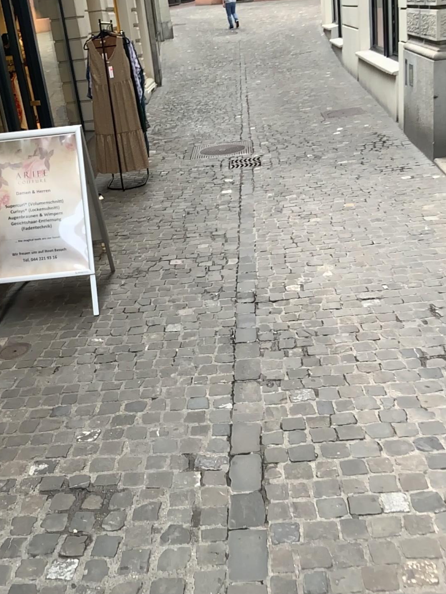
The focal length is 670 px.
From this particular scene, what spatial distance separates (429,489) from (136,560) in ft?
3.27

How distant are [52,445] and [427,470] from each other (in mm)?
1469

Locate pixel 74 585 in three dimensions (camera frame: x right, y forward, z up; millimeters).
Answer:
(-454, 2058, -879)

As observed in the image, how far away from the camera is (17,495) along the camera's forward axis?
2.49 metres

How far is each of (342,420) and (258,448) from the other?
37cm

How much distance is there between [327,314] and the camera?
3684 millimetres

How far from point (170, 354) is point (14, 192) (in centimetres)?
149

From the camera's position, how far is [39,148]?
3995mm

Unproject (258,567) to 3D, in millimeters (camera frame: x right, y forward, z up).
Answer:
(106, 2064, -816)

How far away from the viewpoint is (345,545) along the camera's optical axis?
6.90ft

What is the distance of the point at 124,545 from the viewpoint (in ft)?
7.23

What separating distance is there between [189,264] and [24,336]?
4.33 feet

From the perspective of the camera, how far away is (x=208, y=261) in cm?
468

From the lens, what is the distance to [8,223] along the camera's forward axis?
4024 millimetres

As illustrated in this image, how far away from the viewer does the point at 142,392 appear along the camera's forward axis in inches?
123

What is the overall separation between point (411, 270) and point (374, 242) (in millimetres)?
578

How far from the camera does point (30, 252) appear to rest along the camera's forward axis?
4.02 metres

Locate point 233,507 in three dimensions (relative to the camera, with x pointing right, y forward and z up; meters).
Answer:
(0.03, 2.33, -0.72)

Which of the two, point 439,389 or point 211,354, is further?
point 211,354
